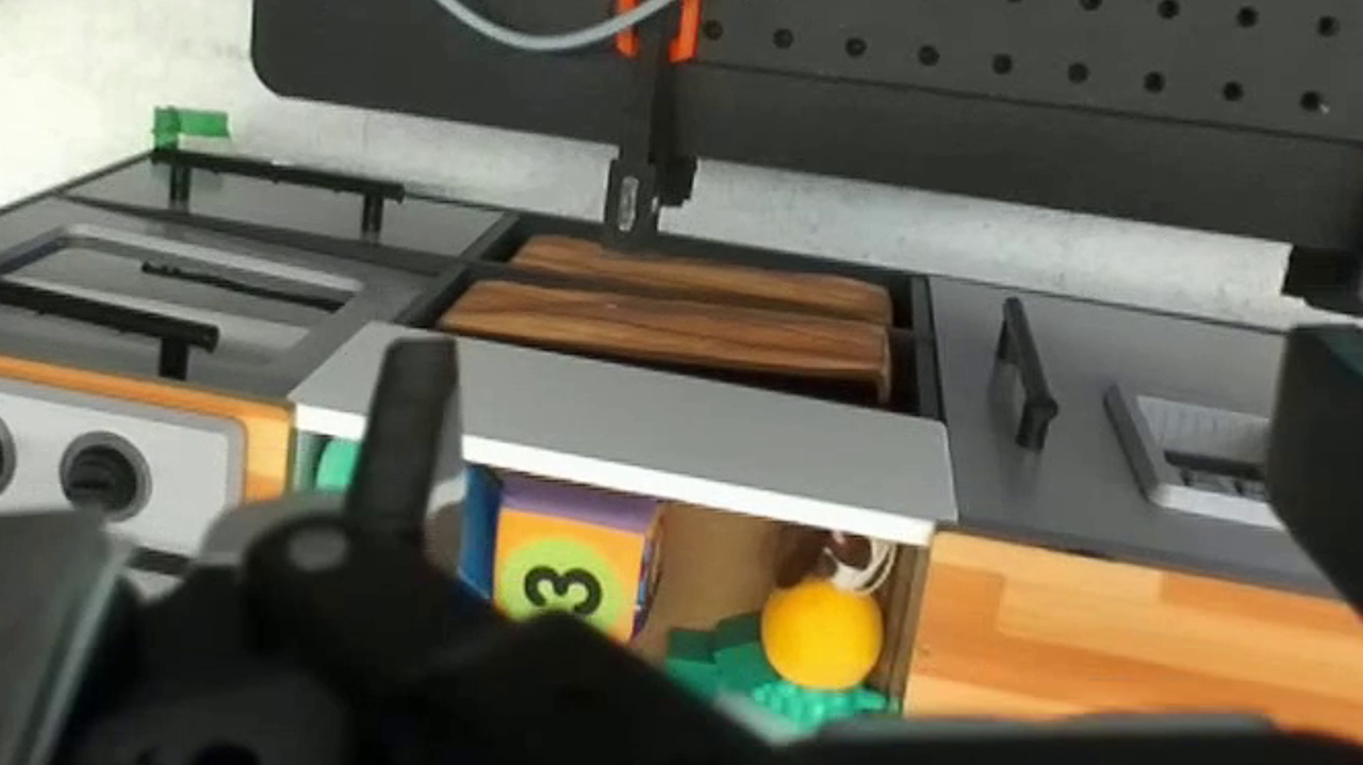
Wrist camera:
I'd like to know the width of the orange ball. 6.0cm
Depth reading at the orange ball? 74.9cm
